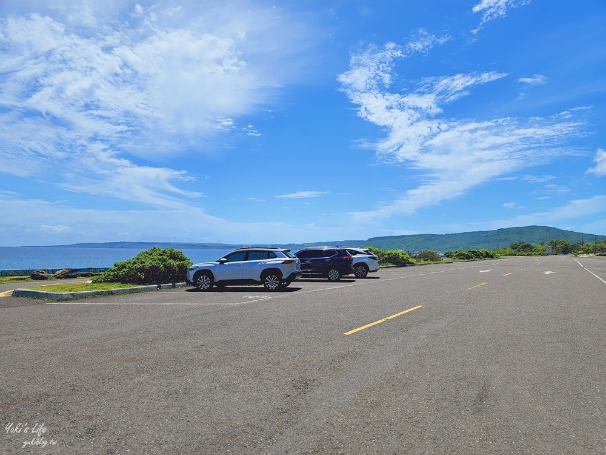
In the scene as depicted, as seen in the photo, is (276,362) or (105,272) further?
(105,272)

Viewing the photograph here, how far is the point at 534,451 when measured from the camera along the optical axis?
133 inches

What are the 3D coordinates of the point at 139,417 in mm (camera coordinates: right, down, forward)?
(-1656, 1927, 3992)

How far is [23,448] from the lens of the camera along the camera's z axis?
11.3 feet

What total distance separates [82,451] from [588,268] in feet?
142

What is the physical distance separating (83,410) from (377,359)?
3912mm

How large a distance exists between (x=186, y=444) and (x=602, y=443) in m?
3.72

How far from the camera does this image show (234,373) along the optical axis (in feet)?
17.5

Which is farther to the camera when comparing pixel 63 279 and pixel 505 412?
pixel 63 279

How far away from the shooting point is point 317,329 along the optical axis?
8156 mm

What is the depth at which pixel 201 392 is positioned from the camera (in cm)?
464

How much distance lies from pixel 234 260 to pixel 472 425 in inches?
523

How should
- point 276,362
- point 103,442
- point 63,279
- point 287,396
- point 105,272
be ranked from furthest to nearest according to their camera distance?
point 63,279 → point 105,272 → point 276,362 → point 287,396 → point 103,442

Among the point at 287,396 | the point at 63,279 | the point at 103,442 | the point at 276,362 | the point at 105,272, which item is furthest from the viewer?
the point at 63,279

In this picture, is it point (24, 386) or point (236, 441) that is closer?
point (236, 441)

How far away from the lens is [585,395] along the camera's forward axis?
463cm

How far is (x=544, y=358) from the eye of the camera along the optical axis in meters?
6.14

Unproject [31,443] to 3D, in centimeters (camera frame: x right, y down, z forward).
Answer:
(-243, 193, 353)

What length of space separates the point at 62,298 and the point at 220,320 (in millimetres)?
7178

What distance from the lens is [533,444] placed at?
3.48 m

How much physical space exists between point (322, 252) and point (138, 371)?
56.5ft

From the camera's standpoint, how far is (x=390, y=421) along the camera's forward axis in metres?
3.89

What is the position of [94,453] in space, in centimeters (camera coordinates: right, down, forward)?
(-177, 191, 334)
